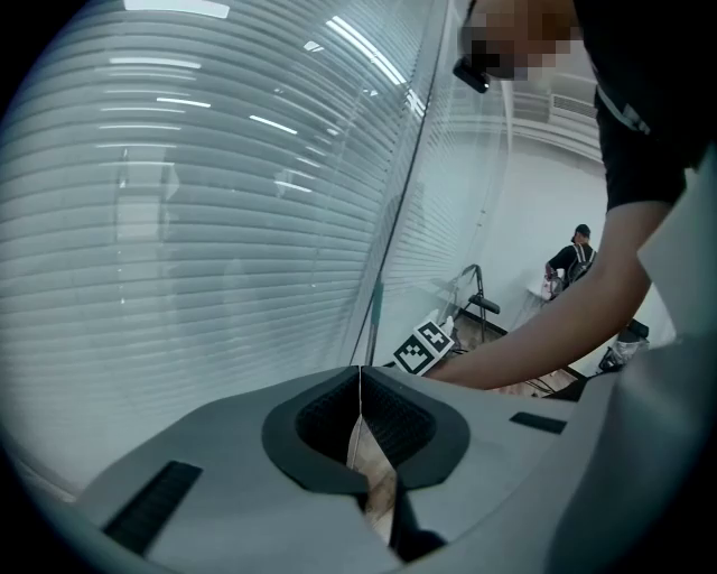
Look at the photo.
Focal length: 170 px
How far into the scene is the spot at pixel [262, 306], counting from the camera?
10.7 in

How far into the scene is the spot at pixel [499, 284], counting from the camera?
73.0 in

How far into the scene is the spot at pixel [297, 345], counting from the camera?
14.8 in

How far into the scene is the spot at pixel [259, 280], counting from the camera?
9.8 in

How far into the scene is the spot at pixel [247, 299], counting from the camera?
9.7 in

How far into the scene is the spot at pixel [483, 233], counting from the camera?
54.8 in

